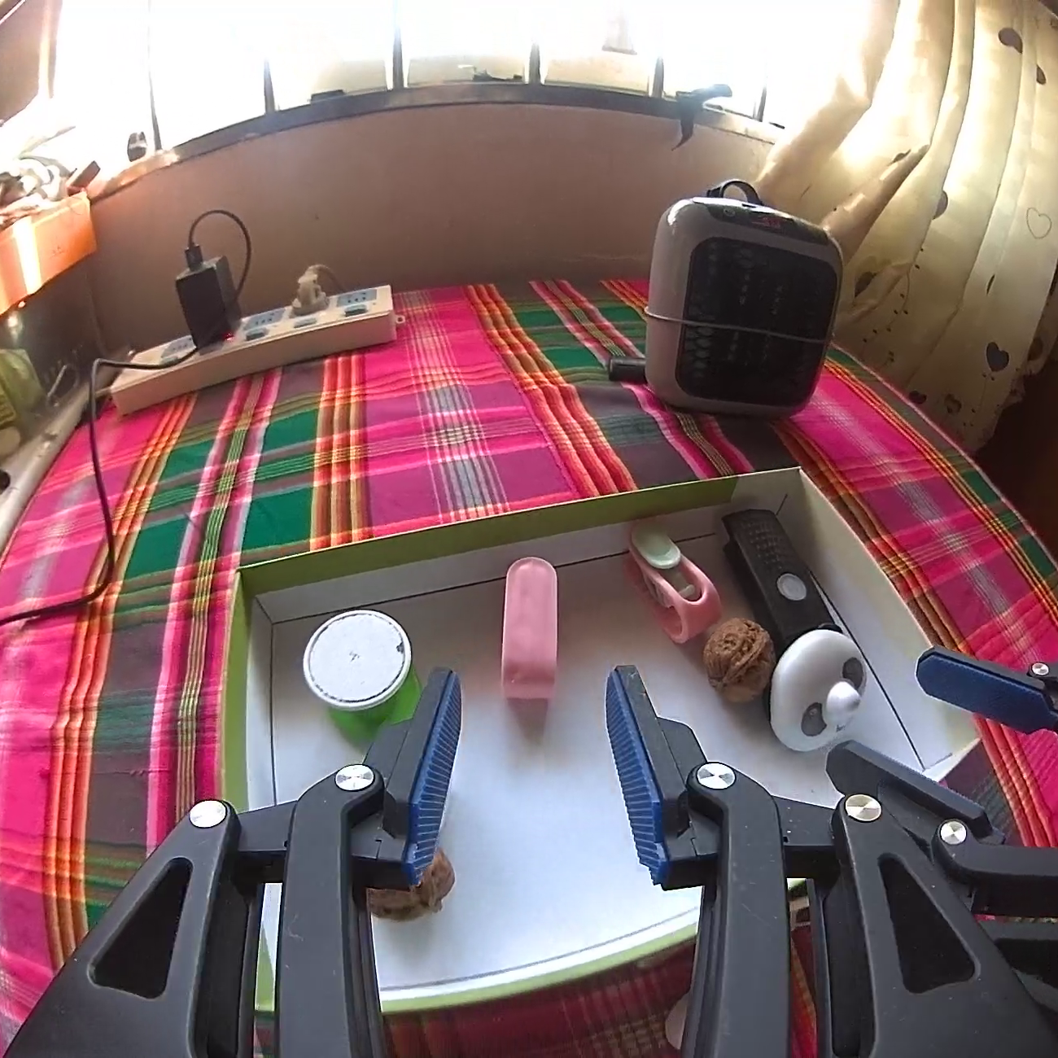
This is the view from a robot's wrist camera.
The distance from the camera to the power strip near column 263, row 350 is 32.0 centimeters.
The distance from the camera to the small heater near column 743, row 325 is 24.1 centimeters.
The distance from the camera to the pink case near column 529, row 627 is 16.1 centimeters.
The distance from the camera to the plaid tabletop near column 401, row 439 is 26.6 centimeters.
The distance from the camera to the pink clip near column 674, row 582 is 18.2 centimeters.
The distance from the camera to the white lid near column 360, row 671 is 13.8 centimeters.
